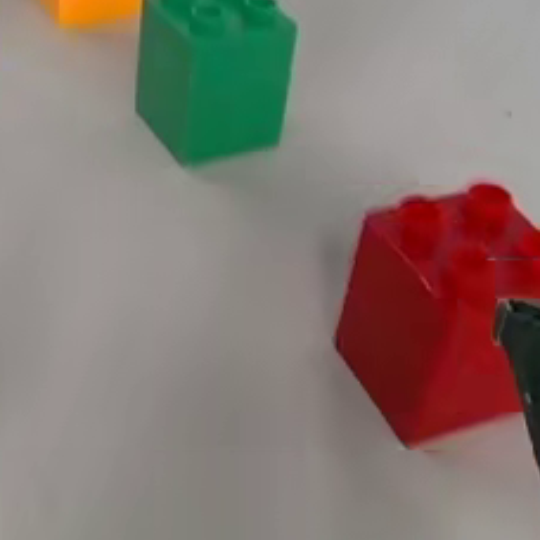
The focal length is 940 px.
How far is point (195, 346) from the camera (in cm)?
20.5
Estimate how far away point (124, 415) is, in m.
0.19
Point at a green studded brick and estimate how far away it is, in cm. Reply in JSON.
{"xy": [214, 41], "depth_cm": 23.8}
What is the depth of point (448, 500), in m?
0.18
